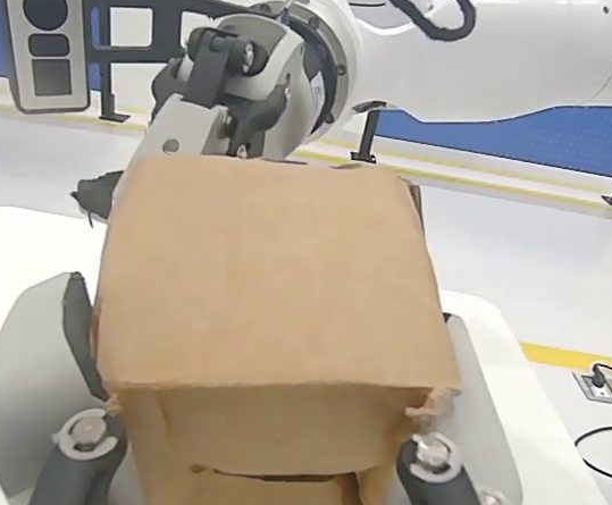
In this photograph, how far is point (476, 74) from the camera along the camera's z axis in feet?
1.08

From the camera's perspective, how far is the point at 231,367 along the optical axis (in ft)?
0.30

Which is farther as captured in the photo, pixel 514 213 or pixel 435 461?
pixel 514 213

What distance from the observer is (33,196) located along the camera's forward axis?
2037 millimetres

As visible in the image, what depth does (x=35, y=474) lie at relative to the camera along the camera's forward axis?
0.09m

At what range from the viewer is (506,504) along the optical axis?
0.289 feet

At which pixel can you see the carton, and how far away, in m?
(259,285), 0.105 m

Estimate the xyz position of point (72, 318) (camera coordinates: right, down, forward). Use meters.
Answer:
(-0.045, 0.012, 0.101)

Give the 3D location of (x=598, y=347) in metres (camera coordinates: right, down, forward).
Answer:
(0.978, 0.317, 1.831)

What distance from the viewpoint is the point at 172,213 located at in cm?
11.6

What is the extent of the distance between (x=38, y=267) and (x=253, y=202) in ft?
1.51

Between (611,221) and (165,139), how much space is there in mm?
3201

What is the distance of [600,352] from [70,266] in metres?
1.79

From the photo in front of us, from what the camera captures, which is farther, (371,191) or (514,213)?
(514,213)

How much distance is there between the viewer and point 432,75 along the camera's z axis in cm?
32.7

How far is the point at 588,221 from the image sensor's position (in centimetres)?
288.2

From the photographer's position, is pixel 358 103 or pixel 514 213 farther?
pixel 514 213
